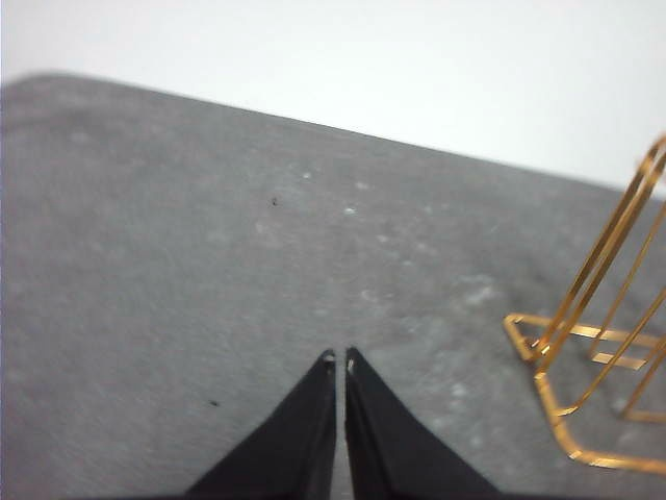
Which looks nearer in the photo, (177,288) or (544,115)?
(177,288)

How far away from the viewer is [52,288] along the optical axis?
11.84 inches

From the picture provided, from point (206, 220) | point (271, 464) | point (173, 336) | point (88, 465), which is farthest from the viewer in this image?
point (206, 220)

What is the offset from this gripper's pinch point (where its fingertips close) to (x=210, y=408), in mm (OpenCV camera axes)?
(-70, 55, 130)

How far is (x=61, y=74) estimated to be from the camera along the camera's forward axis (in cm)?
63.0

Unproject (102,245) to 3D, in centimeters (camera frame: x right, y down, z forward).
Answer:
(-17.5, -0.4, 34.8)

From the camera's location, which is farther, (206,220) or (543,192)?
(543,192)

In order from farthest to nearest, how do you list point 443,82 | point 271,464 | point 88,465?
point 443,82 > point 88,465 > point 271,464

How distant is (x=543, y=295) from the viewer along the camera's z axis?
437 mm

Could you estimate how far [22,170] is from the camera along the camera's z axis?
409 millimetres

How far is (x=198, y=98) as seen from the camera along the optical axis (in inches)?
26.77

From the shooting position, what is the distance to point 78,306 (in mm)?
292

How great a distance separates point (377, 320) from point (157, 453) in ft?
0.569

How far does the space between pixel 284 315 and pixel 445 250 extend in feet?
0.665

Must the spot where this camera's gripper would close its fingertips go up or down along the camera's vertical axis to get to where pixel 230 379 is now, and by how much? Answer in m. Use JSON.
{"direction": "down", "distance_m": 0.045}

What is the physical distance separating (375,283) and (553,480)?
0.599 ft

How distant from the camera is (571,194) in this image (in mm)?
702

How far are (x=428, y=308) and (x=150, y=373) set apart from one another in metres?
0.209

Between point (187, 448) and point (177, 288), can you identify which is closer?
point (187, 448)

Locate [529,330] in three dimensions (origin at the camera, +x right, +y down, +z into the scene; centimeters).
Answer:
(15.2, 6.5, 38.3)

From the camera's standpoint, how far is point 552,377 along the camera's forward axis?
13.44 inches

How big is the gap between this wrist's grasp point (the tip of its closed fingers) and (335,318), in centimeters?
21.8

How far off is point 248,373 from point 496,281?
0.846ft

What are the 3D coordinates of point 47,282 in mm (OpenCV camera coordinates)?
(-187, 21, 303)

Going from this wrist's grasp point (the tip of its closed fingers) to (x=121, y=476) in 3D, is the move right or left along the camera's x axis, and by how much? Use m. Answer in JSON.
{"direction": "left", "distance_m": 0.100}

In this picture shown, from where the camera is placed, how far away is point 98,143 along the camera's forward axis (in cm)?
48.6

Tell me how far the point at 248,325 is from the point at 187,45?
19.26 inches
